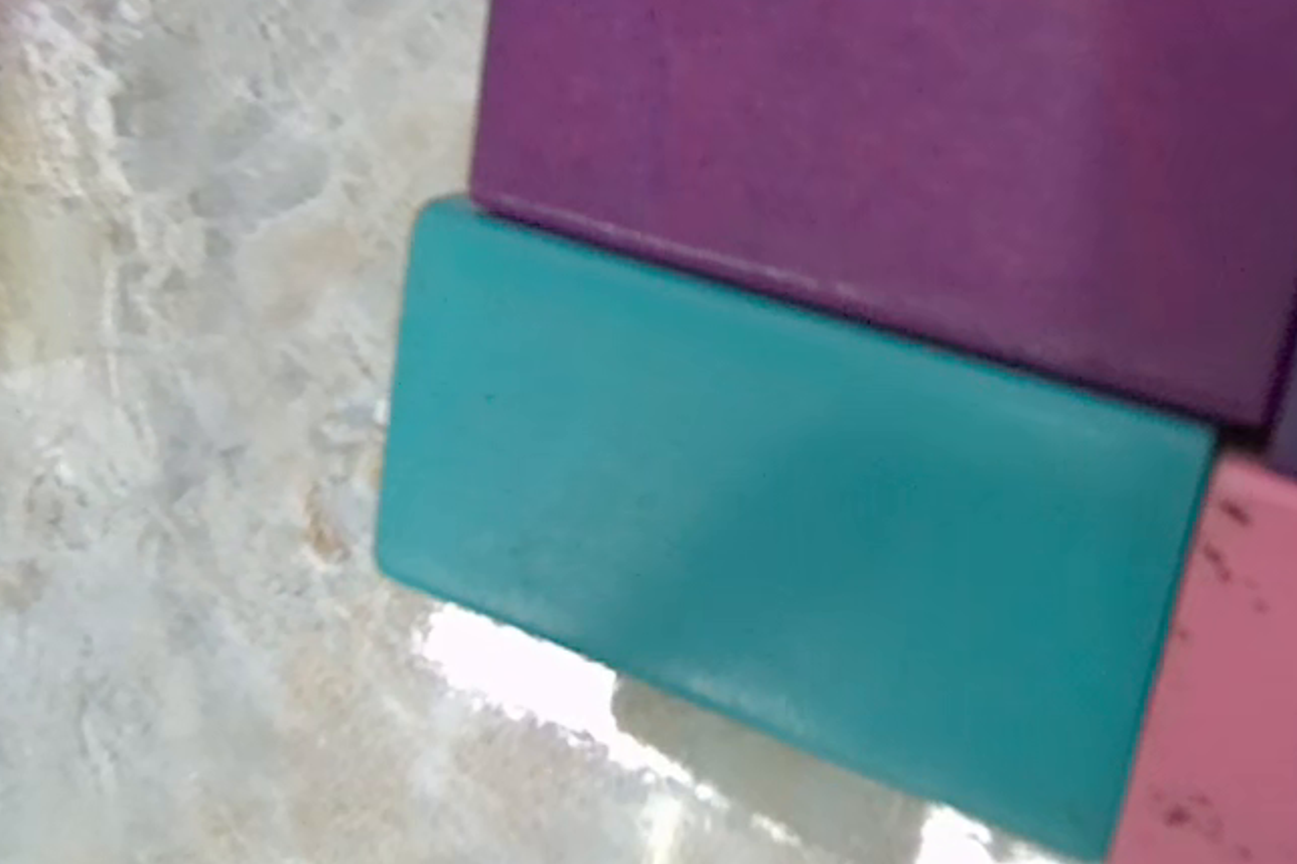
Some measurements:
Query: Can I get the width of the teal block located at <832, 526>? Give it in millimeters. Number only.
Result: 29
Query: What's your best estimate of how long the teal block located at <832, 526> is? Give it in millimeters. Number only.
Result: 60
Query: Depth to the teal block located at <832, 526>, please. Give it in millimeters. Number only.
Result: 96
